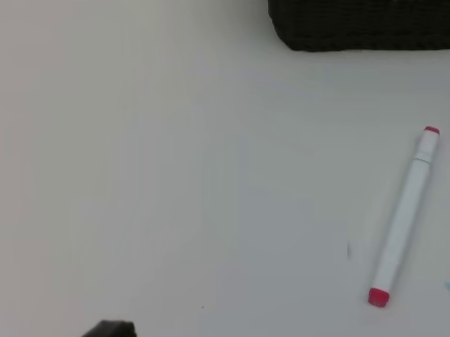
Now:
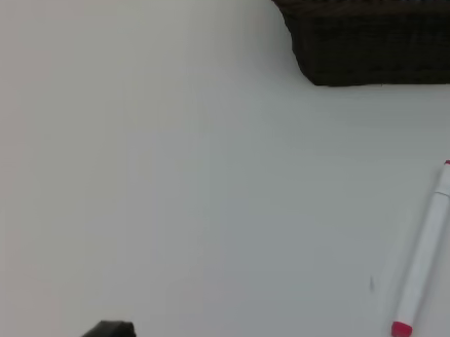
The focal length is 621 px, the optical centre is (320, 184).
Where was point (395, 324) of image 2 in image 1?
[372, 290]
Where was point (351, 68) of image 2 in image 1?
[330, 32]
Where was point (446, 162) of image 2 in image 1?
[426, 129]
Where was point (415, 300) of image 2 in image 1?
[393, 267]
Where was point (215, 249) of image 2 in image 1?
[188, 216]
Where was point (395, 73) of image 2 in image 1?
[374, 38]
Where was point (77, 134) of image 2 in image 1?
[44, 98]
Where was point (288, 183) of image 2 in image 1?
[264, 150]
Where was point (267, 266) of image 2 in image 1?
[242, 234]
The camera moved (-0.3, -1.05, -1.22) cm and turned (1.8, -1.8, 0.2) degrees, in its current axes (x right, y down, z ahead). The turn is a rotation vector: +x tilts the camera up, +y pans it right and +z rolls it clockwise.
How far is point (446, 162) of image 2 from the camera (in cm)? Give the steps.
In image 1: (426, 129)
Lens distortion: small
With the camera's turn undone = (426, 129) rotated by (-1.8, 1.8, -0.2) degrees = (446, 148)
Disparity in y = 148 - 162 = -14 px
Pixels from centre = 148 - 184 = -36 px
Depth = (focal length * move down - pixels from centre * move ahead) / disparity = (621 * (-1.05) - (-36) * (-1.22)) / (-14) = (-652.05 - 43.92) / (-14) = -695.97 / (-14) = 49.7 cm
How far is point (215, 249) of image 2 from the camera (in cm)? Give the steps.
In image 1: (188, 216)
Lens distortion: small
With the camera's turn undone = (188, 216) rotated by (-1.8, 1.8, -0.2) degrees = (208, 236)
Disparity in y = 236 - 249 = -13 px
Pixels from centre = 236 - 184 = 52 px
Depth = (focal length * move down - pixels from centre * move ahead) / disparity = (621 * (-1.05) - 52 * (-1.22)) / (-13) = (-652.05 - (-63.44)) / (-13) = -588.61 / (-13) = 45.3 cm
